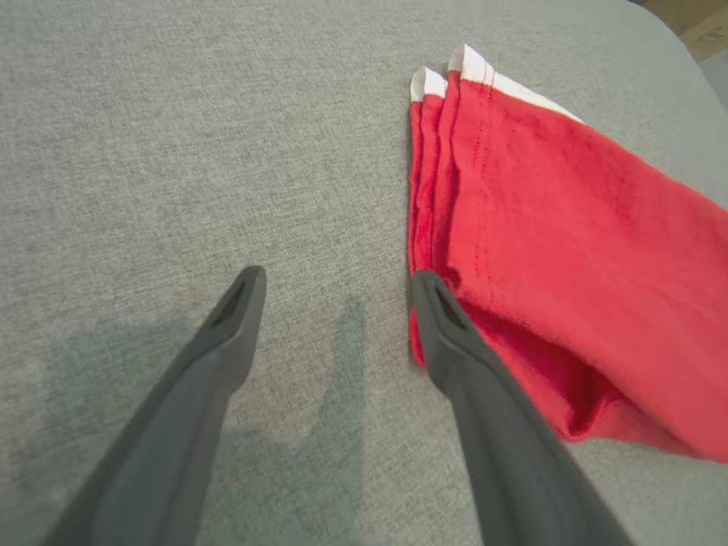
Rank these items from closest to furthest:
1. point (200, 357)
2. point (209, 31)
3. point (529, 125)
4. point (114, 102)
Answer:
1. point (200, 357)
2. point (114, 102)
3. point (209, 31)
4. point (529, 125)

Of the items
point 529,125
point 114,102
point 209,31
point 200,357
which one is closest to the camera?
point 200,357

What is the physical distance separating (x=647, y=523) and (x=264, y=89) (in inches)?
10.59

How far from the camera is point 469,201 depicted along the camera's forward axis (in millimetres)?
161

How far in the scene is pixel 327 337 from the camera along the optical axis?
0.420 ft

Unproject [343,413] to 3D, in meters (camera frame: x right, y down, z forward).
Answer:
(-0.007, 0.047, 0.125)

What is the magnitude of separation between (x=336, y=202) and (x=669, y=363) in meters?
0.167

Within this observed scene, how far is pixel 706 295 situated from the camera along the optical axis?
21.1 cm

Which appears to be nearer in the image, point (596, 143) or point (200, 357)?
point (200, 357)

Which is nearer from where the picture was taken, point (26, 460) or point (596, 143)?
point (26, 460)

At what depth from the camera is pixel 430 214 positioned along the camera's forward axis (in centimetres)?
15.8

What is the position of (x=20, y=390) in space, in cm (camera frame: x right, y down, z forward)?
(-8.9, 3.1, 8.6)

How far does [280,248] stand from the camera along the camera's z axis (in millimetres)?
128

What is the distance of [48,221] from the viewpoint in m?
0.098

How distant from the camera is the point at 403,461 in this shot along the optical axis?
131 mm

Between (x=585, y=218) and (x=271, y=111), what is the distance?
0.525 feet

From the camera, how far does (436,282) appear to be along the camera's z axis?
9.7cm

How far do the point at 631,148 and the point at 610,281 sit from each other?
146 millimetres

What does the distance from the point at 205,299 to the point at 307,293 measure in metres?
0.034

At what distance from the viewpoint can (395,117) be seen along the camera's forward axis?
171 millimetres

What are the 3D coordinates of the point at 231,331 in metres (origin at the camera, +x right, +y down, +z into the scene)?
(-0.030, 0.013, 0.080)

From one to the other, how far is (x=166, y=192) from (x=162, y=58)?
0.189ft

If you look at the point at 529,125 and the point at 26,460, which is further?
the point at 529,125
